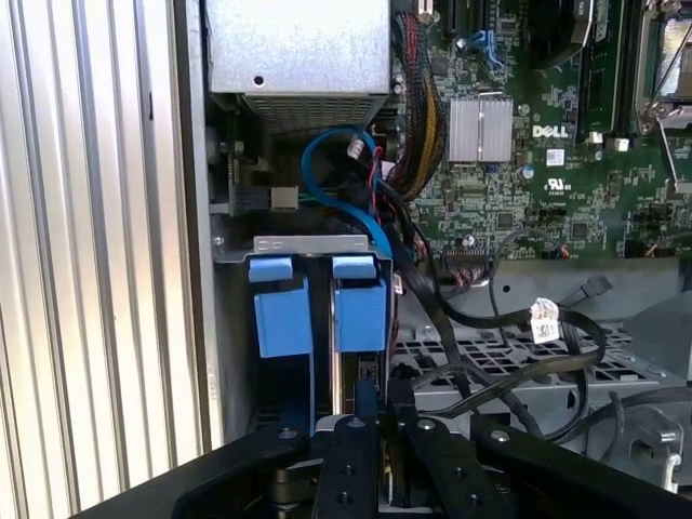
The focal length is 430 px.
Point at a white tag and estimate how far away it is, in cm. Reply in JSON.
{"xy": [544, 310], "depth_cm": 20.9}
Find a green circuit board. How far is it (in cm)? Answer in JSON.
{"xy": [597, 197], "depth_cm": 31.1}
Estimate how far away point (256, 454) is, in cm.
10.0
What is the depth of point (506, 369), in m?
0.27
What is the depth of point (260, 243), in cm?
16.4
